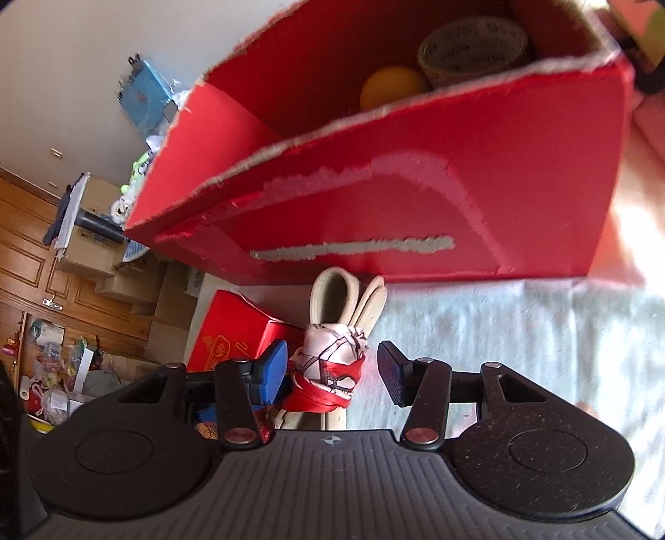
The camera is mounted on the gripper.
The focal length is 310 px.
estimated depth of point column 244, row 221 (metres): 0.140
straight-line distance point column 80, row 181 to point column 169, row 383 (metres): 1.338
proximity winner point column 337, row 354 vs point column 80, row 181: point column 337, row 354
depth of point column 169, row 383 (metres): 0.072
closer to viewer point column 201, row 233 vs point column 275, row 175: point column 275, row 175
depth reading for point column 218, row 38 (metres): 0.578
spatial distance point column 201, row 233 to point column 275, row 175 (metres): 0.086
